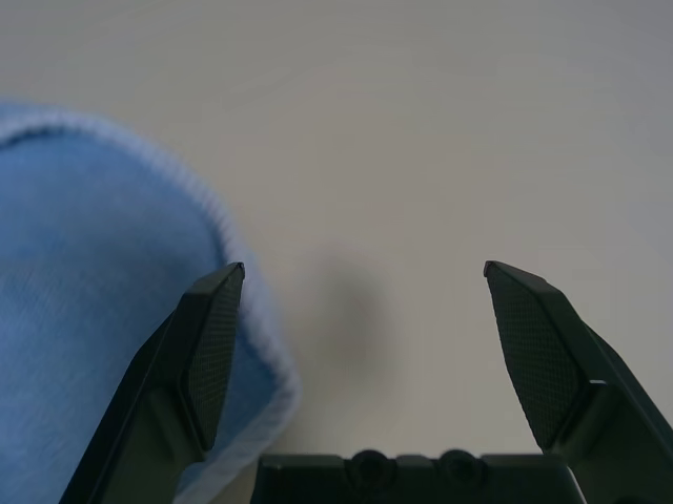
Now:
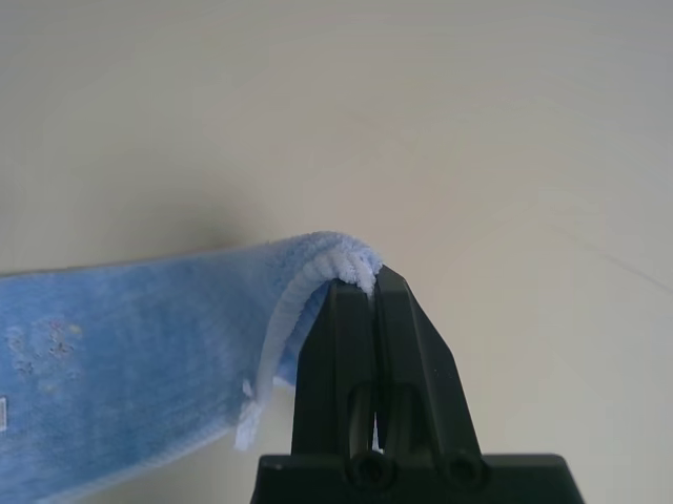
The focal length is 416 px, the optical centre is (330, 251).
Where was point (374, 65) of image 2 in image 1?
out of view
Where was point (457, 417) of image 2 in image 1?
on the gripper
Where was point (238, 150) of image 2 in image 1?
out of view
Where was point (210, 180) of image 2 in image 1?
out of view
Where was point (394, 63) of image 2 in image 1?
out of view
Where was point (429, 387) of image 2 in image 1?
on the gripper
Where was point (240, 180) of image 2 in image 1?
out of view
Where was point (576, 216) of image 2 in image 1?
out of view
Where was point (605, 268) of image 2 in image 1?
out of view
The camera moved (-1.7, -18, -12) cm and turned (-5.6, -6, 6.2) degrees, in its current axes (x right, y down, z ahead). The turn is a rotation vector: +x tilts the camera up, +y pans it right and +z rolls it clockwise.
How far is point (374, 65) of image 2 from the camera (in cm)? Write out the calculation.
Match in image 1: out of view, so can't triangulate
Depth ≈ 29.3 cm
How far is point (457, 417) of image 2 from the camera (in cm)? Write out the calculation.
Match in image 1: it moves with the camera, so can't triangulate
Depth ≈ 7.5 cm
